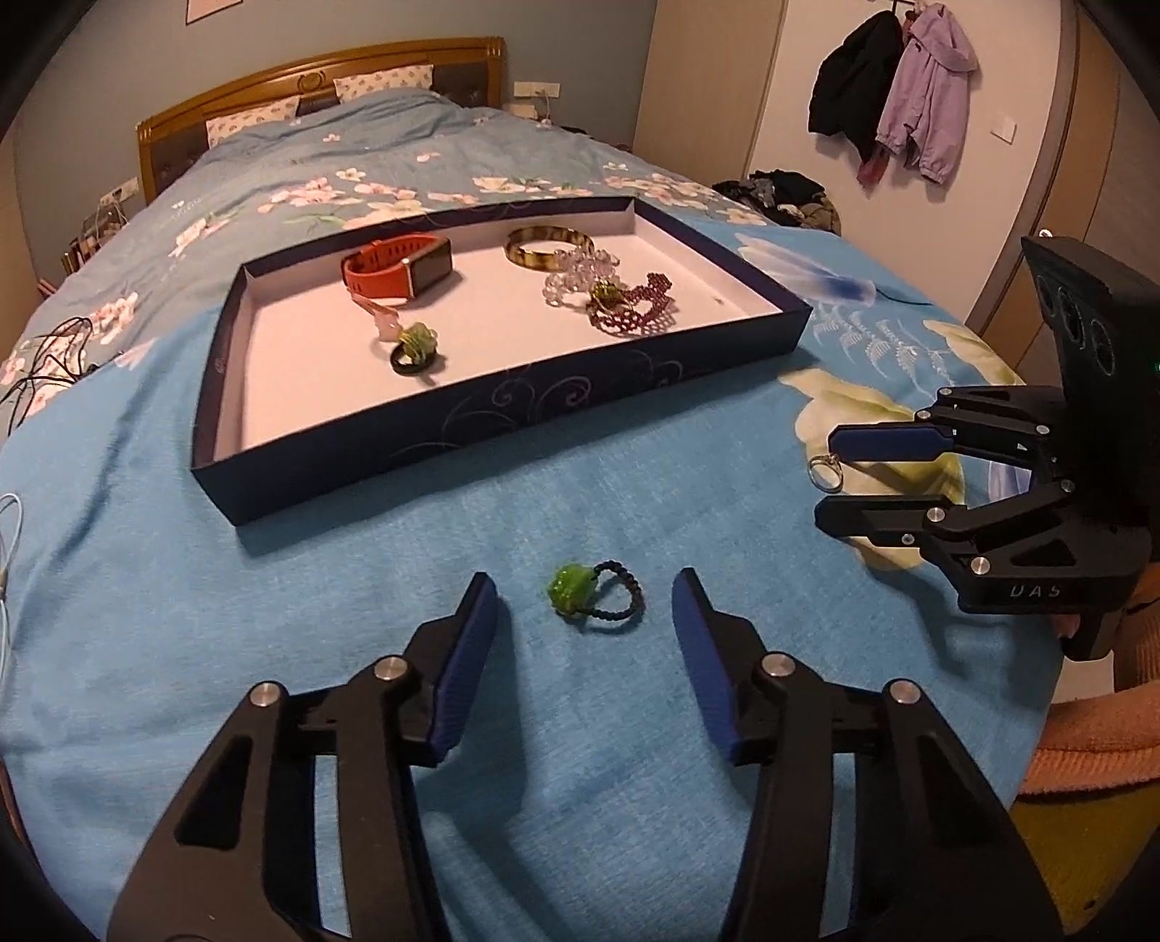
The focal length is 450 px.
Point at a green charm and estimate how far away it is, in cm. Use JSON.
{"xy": [570, 590], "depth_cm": 12.2}
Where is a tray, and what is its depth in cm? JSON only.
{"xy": [304, 406], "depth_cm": 16.7}
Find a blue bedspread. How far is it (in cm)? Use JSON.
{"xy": [586, 812], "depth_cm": 9.0}
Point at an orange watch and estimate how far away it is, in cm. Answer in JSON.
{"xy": [400, 266], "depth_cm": 20.6}
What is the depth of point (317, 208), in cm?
43.3
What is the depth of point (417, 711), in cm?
6.8
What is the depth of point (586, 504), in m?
0.154
